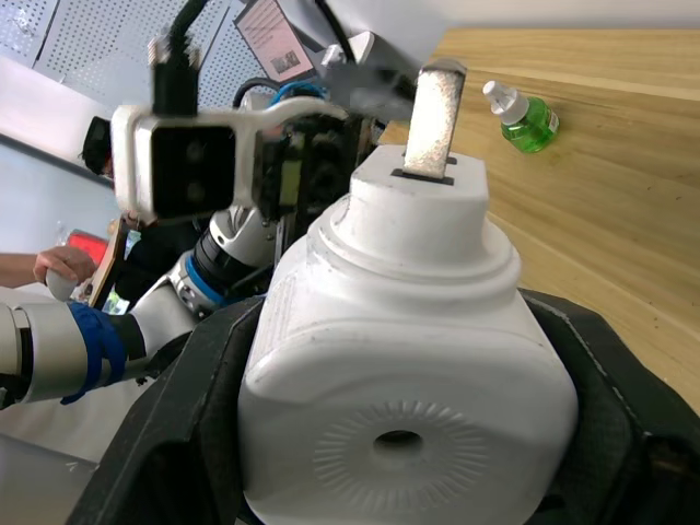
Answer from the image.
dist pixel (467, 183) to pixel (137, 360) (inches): 12.3
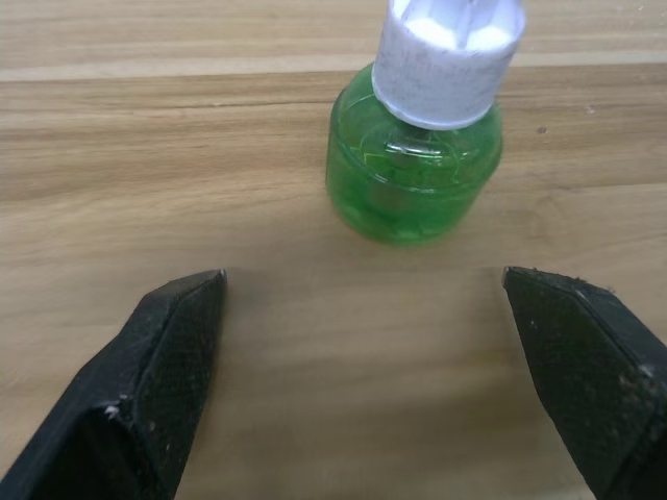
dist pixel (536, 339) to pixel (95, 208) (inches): 4.5
